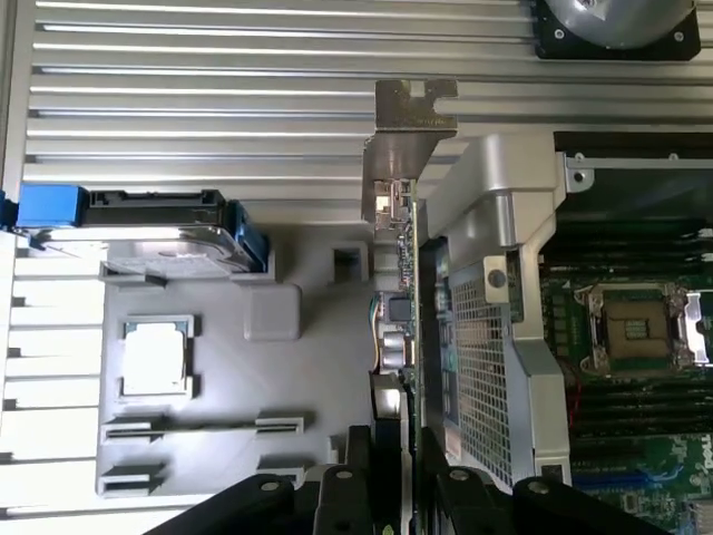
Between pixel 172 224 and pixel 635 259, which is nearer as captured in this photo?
pixel 172 224

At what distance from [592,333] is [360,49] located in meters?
0.321

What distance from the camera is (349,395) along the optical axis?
353 millimetres

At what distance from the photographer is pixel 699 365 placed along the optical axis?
0.351 metres

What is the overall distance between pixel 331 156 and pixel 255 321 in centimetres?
21.0

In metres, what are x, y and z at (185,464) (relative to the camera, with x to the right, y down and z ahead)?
(-0.131, 0.147, 0.334)

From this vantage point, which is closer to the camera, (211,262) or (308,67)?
(211,262)

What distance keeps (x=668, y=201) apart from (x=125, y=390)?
16.80 inches

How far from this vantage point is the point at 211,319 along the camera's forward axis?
353mm

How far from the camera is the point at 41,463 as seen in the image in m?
0.338

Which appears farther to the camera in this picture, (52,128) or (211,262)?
(52,128)

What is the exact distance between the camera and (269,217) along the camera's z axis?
37.3cm

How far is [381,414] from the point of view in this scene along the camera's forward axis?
132 millimetres

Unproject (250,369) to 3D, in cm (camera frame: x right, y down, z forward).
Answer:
(-8.4, 7.7, 35.0)

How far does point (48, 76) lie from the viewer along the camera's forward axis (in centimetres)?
37.8

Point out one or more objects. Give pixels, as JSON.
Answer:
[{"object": "gpu", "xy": [403, 280]}]

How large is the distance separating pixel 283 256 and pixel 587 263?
254 millimetres

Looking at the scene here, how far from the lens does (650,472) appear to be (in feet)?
1.129
